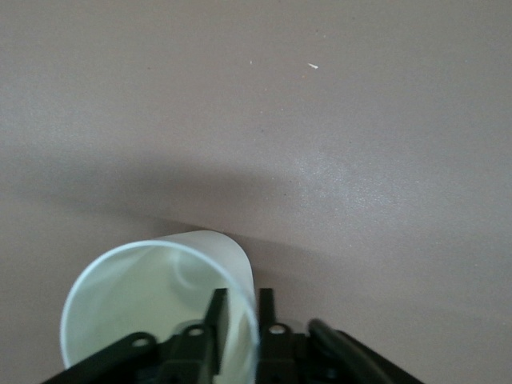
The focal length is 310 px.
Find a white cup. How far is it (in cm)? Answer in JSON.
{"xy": [150, 286], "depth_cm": 16.9}
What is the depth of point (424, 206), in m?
0.194
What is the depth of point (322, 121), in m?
0.194
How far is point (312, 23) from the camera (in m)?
0.193
